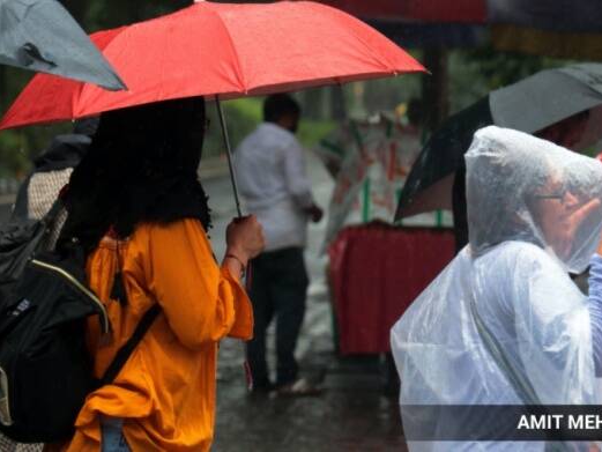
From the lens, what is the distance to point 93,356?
637 centimetres

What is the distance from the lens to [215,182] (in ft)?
210

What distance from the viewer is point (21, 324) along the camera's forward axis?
6146 millimetres

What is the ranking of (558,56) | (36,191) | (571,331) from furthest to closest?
(558,56), (36,191), (571,331)

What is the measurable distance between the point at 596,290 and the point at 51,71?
56.7 inches

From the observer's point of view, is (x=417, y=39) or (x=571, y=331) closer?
(x=571, y=331)

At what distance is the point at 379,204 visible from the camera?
1604 centimetres

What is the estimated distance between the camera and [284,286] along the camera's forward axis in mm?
15480

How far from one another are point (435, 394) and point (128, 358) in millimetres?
864

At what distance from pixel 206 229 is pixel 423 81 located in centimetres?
1014

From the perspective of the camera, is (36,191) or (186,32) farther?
(36,191)

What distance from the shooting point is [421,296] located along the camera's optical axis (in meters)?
6.21

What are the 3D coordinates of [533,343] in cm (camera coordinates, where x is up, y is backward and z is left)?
(-27, -548, -53)

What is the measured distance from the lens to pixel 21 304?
619 cm

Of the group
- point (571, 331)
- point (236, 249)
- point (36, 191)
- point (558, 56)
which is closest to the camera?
point (571, 331)

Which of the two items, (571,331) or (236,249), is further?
(236,249)

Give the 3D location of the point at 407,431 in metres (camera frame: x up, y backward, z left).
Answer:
(-0.52, -6.09, -0.27)

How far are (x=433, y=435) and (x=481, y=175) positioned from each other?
2.14 feet

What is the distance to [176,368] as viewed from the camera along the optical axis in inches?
250

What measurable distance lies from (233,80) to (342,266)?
908 cm

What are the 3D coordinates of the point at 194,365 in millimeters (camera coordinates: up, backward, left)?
(-373, -6446, 284)

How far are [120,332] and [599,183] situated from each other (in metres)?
1.37

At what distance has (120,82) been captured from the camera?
600cm
